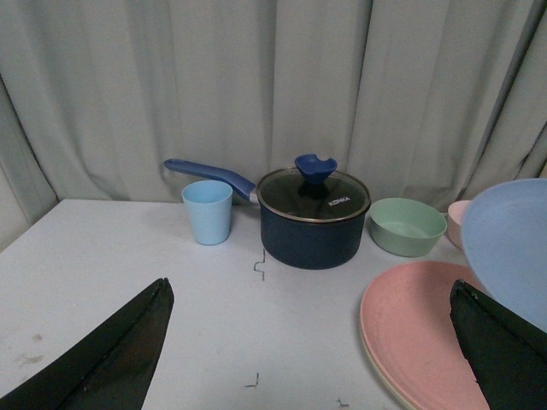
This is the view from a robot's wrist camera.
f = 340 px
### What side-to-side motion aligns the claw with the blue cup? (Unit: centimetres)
left 10.8 centimetres

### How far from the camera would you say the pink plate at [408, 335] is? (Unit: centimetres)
39.0 centimetres

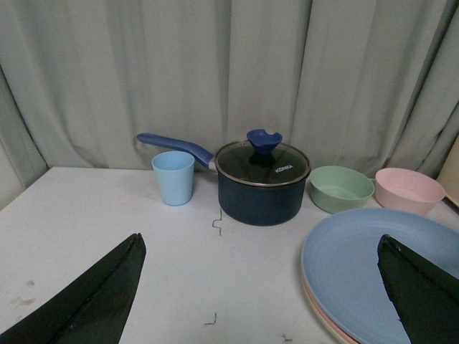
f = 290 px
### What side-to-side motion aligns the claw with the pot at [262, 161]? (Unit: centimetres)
right 4.9 centimetres

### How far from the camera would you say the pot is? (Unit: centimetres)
50.2 centimetres

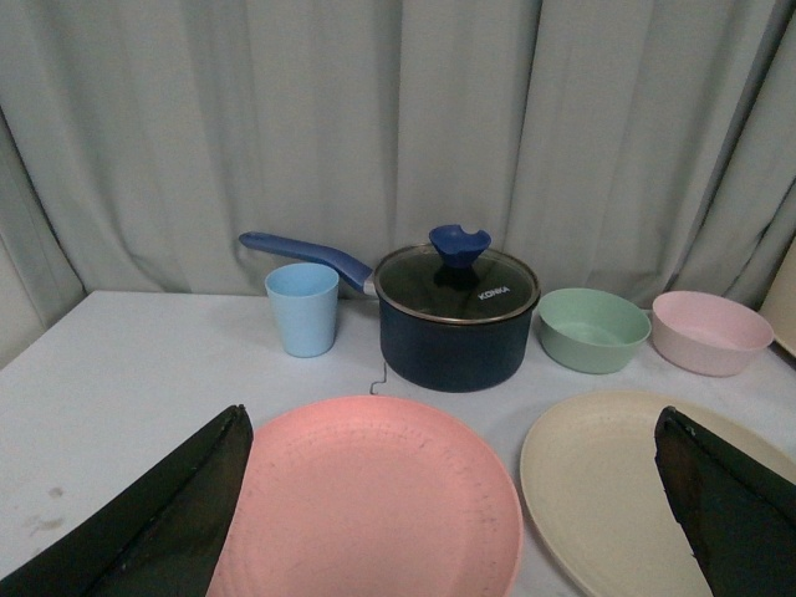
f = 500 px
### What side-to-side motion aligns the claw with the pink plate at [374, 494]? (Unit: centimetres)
left 2.6 centimetres

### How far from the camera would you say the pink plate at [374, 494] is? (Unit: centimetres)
39.1 centimetres

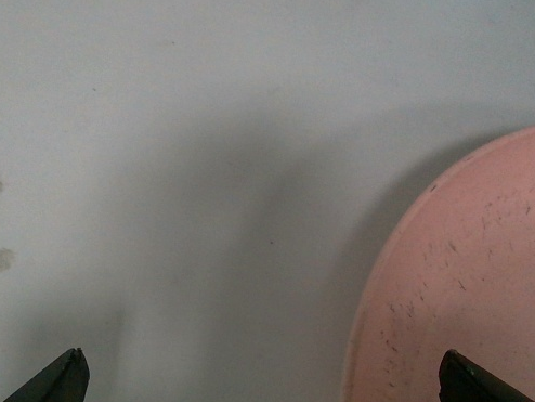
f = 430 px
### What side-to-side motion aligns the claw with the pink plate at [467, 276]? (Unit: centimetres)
right 7.8 centimetres

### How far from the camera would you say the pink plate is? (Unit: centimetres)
14.8 centimetres

